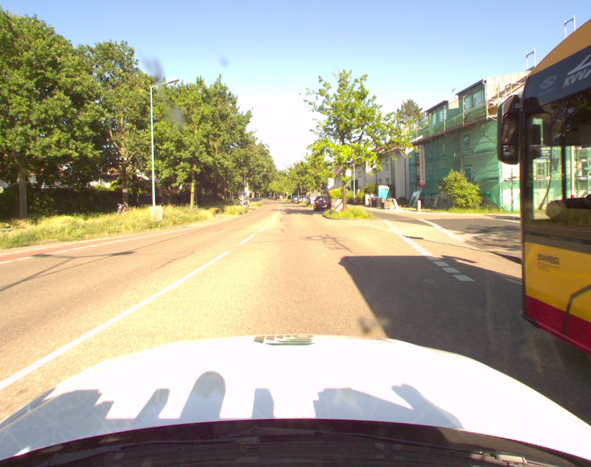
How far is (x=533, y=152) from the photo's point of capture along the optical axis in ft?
12.4

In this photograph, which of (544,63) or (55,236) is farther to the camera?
(55,236)

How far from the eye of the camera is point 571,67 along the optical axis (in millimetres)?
3052

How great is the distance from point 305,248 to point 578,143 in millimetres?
8183

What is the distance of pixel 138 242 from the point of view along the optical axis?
531 inches

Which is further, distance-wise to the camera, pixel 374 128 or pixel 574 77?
pixel 374 128

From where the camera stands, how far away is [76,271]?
8.26m

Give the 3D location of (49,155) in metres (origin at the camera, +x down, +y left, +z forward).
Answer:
(-4.42, 14.28, 20.21)

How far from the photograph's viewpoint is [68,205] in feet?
99.7

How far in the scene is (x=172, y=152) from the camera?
24432mm

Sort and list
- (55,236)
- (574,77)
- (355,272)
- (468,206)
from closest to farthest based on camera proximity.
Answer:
(574,77) < (355,272) < (55,236) < (468,206)

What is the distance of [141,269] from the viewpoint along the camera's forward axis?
27.2 ft

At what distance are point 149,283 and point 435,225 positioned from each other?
1261 centimetres

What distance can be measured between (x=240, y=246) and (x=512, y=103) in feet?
28.8

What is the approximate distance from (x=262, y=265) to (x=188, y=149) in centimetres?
2206

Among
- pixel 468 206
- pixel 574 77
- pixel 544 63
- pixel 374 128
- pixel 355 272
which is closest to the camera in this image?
pixel 574 77

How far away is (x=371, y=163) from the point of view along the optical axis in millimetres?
24709

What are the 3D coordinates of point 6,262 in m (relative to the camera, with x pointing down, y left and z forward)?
(0.79, 8.22, 10.16)

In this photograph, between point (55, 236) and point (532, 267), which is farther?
point (55, 236)

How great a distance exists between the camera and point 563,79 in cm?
318

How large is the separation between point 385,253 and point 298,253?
2257 mm

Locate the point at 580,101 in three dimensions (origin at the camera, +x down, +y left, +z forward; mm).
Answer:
(-1053, -2276, 2962)

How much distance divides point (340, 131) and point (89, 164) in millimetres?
18089
